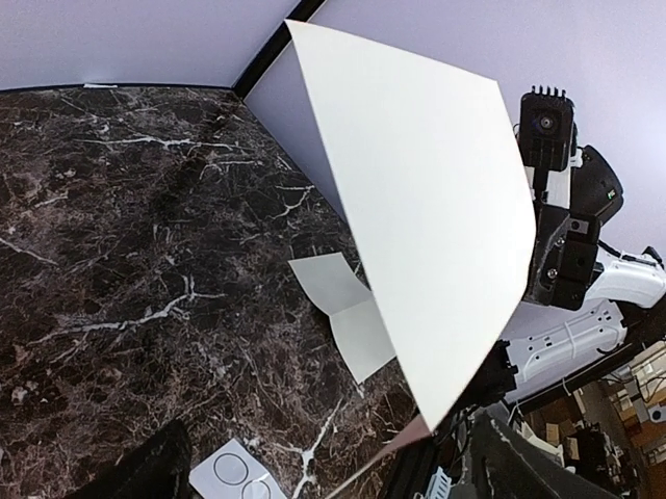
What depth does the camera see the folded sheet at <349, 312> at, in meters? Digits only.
0.527
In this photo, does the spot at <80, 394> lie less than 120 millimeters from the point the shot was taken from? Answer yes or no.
No.
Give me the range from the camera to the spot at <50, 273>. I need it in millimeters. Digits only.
269
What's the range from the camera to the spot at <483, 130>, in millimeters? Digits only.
132
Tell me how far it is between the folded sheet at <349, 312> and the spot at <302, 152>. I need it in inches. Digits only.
16.1
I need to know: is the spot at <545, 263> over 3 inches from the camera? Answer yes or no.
Yes.
